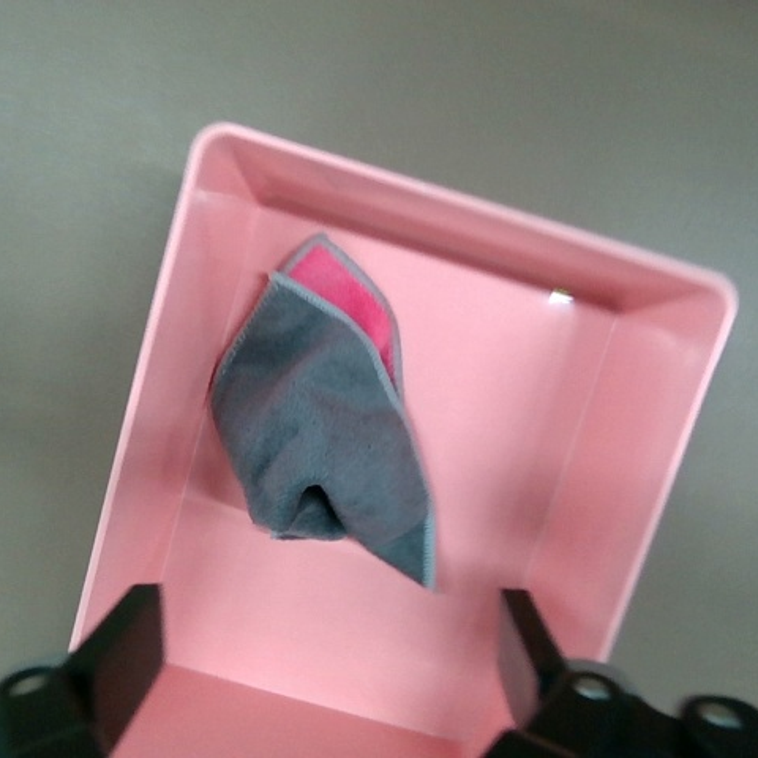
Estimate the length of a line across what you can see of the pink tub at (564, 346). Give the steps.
Physical span ≈ 24.0 cm
Opposite edges: (123, 424), (634, 578)
Apparent span = sqrt((634 - 123)^2 + (578 - 424)^2) = 534 px
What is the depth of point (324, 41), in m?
0.340
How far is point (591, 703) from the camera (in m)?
0.101
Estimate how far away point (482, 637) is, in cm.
38.6
